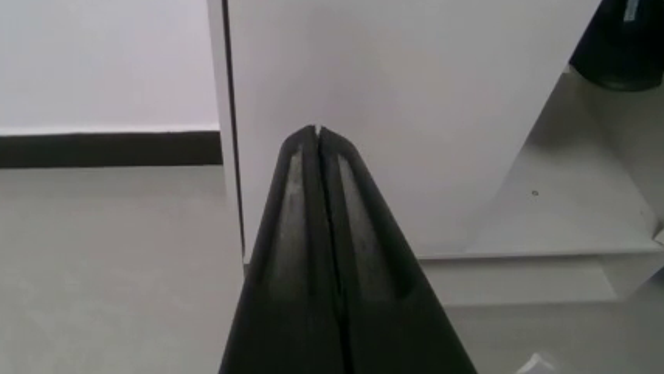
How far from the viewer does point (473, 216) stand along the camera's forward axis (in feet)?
1.476

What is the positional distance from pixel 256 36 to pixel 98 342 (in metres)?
0.419

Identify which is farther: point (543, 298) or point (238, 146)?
point (543, 298)

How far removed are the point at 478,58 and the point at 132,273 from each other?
0.458 metres

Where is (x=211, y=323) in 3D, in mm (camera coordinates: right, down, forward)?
(-137, 154, 559)

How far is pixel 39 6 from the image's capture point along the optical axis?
1.588ft

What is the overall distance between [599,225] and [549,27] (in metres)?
0.297

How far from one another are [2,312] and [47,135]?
218 mm

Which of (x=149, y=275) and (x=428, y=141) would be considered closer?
(x=428, y=141)

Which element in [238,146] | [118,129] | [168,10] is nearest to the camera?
[238,146]

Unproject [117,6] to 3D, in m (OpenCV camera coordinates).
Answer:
(-0.225, -0.188, 0.496)

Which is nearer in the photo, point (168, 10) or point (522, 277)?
point (168, 10)

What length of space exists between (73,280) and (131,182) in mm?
145

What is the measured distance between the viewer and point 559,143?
1.940 ft

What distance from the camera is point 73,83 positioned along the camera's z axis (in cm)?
55.5

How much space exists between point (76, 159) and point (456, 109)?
1.655 ft

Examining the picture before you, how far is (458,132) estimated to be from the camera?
0.366 meters

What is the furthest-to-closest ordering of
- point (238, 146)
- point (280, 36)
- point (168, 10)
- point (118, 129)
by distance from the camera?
point (118, 129), point (168, 10), point (238, 146), point (280, 36)

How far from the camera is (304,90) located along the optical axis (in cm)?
31.5

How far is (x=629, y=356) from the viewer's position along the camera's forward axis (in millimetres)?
603

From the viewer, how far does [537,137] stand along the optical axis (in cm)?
59.7

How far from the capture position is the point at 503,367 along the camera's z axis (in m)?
0.577

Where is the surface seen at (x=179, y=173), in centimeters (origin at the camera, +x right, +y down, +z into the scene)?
(-20.8, -1.9, 66.0)
